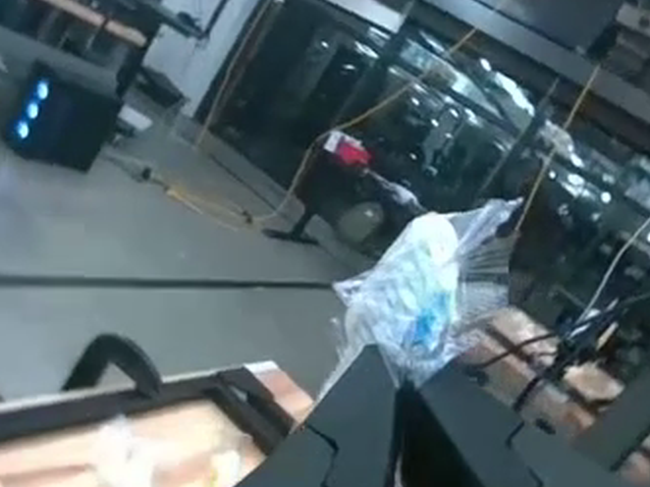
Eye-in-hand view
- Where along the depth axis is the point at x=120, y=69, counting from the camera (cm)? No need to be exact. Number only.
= 371
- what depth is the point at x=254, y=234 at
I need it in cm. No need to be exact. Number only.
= 441
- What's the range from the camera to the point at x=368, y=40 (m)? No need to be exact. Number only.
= 4.96
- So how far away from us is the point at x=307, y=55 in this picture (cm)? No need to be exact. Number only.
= 511
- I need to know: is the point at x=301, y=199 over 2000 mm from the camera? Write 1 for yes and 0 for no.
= 1
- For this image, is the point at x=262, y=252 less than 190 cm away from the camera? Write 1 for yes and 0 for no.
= 0
